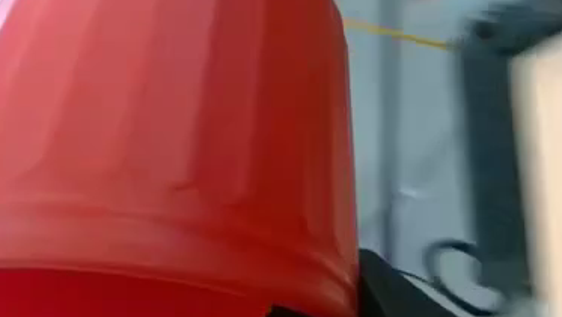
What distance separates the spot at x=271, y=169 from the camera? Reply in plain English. The camera sees the spot at x=271, y=169 at a depth of 0.080 meters.
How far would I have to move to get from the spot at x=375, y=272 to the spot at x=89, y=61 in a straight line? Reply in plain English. The segment joining the spot at x=375, y=272 and the spot at x=89, y=61 has a length of 0.062 meters.
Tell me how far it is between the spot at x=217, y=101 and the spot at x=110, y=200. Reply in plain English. The real-world distance between the spot at x=217, y=101 and the spot at x=110, y=200 is approximately 0.024 meters.
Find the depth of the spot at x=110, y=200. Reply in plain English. The spot at x=110, y=200 appears at a camera distance of 0.068 meters.
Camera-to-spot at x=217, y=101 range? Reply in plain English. The range from the camera to the spot at x=217, y=101 is 0.081 meters.
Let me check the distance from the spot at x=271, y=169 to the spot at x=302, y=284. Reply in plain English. From the spot at x=271, y=169 to the spot at x=302, y=284 it is 0.019 meters.
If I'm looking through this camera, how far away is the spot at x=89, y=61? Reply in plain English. From the viewpoint of this photo, the spot at x=89, y=61 is 0.081 meters away.
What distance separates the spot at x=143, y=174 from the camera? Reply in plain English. The distance from the camera to the spot at x=143, y=174 is 0.070 meters.
